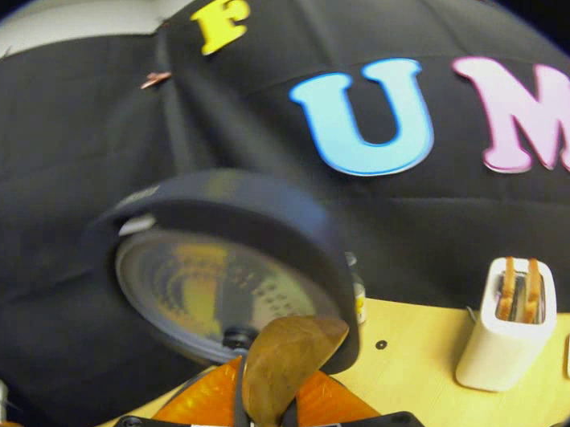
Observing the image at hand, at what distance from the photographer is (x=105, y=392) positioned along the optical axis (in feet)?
1.87

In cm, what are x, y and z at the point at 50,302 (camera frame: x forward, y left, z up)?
(53.9, 78.3, -31.1)

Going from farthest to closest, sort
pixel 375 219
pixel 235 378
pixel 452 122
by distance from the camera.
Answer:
pixel 375 219 → pixel 452 122 → pixel 235 378

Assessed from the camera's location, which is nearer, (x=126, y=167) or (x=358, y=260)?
(x=358, y=260)

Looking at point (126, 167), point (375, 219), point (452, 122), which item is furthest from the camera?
point (126, 167)

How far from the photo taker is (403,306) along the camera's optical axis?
56.6 cm

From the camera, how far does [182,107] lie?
35.27 inches

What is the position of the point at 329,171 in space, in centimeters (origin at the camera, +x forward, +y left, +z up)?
(64.2, -11.2, 12.2)

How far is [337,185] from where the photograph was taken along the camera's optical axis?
634 mm

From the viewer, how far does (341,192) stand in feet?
2.08

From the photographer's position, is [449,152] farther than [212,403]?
Yes

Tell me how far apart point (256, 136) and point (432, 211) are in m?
0.54

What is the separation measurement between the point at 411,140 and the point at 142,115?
3.397 ft

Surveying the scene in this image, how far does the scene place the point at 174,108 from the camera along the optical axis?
0.91 meters

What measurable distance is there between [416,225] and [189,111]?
2.876 feet

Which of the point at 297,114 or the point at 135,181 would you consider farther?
the point at 135,181

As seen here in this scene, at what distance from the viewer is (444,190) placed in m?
0.48

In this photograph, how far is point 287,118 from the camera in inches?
26.64

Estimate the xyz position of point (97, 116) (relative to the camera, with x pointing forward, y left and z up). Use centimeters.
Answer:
(76.3, 72.6, 47.6)

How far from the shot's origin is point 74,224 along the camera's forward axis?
676 millimetres

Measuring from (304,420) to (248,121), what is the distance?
808 mm

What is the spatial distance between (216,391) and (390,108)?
0.62 m

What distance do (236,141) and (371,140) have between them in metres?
0.42
